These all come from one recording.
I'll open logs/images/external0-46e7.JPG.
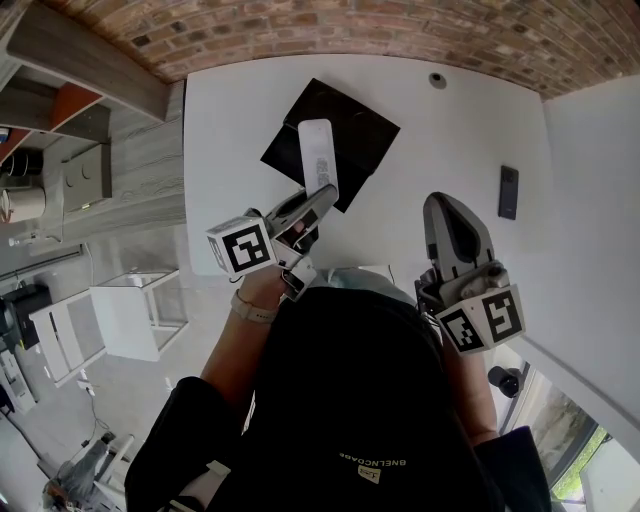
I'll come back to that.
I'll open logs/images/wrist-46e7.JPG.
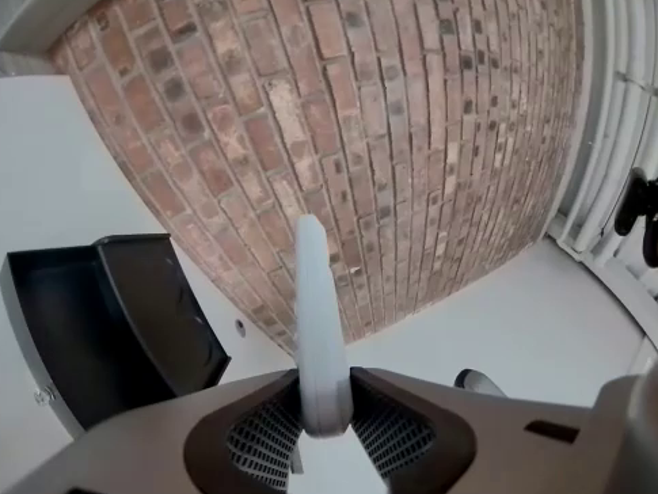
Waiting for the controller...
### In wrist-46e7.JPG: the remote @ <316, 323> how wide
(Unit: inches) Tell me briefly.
The span of the remote @ <316, 323> from edge to edge is 0.9 inches.

